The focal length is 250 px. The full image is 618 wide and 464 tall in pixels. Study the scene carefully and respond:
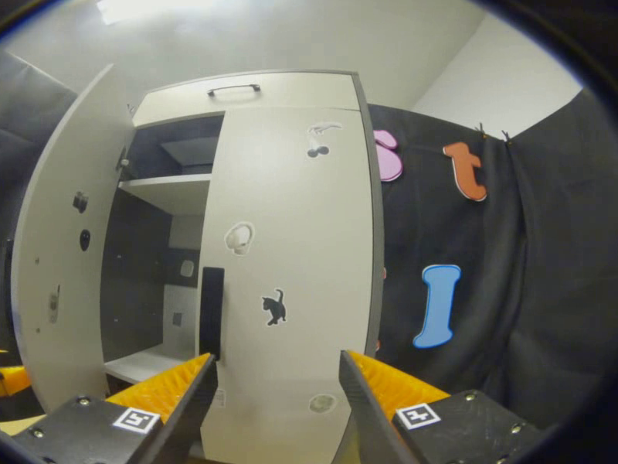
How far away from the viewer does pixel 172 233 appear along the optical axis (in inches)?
24.31

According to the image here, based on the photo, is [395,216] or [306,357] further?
[395,216]

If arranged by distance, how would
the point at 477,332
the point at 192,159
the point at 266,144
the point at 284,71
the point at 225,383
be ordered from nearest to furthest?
the point at 225,383 < the point at 266,144 < the point at 284,71 < the point at 192,159 < the point at 477,332

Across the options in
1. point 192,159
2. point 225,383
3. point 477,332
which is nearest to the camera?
point 225,383

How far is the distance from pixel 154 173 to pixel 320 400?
0.622 metres

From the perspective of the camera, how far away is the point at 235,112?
38.1 cm

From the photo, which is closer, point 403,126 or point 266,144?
point 266,144

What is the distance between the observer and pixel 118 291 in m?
0.384

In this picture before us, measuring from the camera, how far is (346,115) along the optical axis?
1.288 feet

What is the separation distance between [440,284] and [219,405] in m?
0.716

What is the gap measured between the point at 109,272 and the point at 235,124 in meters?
0.391

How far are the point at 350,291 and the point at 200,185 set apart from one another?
33.6cm

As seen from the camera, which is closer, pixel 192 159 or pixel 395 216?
pixel 192 159

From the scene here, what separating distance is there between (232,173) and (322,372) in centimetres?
35.4

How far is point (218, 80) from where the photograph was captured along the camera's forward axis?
414 mm

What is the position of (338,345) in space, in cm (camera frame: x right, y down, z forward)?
(4.6, 17.5, 30.8)

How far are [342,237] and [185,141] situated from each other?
1.400 feet

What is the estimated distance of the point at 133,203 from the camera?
1.420ft

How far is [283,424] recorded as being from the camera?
0.894 ft

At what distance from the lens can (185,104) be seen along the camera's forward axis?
1.295 feet

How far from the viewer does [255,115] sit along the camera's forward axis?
14.87 inches

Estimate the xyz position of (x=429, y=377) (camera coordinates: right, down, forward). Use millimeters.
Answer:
(460, 571, 673)

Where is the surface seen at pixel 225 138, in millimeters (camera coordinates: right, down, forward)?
(-131, -176, 363)
